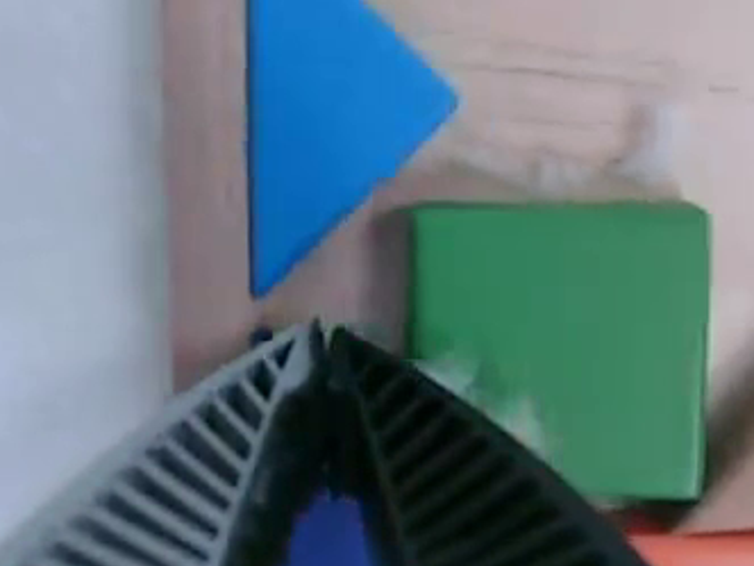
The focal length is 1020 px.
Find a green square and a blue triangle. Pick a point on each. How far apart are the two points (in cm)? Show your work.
Green square: at (575, 303), depth ≈ 12.0 cm
Blue triangle: at (344, 107), depth ≈ 11.6 cm
Difference across the image ≈ 3.5 cm
Depth difference = 12.0 - 11.6 = 0.4 cm
Straight-line distance = √(difference across the image² + depth difference²) = √(3.5² + 0.4²) = 3.5 cm
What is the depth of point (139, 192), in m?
0.128
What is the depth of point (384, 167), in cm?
11.7
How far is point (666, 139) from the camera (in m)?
0.124
